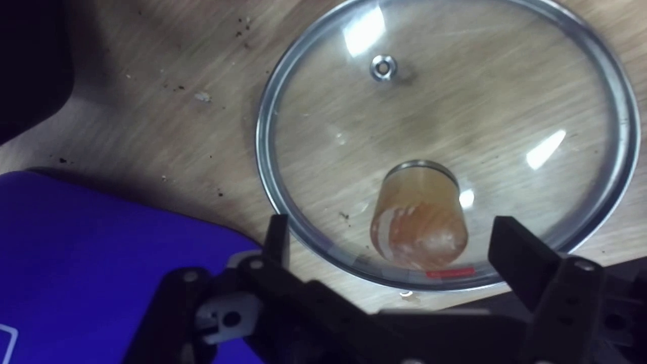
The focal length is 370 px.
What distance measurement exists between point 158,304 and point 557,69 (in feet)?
0.54

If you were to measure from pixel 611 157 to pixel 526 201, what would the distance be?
0.04m

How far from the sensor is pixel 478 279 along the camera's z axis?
0.704 feet

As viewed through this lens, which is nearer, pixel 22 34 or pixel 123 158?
pixel 22 34

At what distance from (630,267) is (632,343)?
101 mm

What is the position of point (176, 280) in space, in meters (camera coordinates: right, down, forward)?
(-0.041, 0.027, 0.104)

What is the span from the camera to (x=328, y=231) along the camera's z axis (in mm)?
227

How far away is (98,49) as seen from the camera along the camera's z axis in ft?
0.65

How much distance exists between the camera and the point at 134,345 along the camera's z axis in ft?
0.27

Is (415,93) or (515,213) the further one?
(515,213)

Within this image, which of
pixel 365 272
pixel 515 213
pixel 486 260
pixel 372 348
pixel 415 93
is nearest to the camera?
pixel 372 348

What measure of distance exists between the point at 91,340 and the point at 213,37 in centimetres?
14.1

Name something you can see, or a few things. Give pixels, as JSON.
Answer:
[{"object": "round clear-glass lid", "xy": [469, 117]}]

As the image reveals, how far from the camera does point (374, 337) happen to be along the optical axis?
0.08 metres

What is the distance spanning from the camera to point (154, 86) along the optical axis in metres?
0.20

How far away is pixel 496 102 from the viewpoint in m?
0.16

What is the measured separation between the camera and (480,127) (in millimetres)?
168

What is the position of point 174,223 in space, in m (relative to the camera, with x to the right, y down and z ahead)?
(-0.092, 0.025, 0.230)
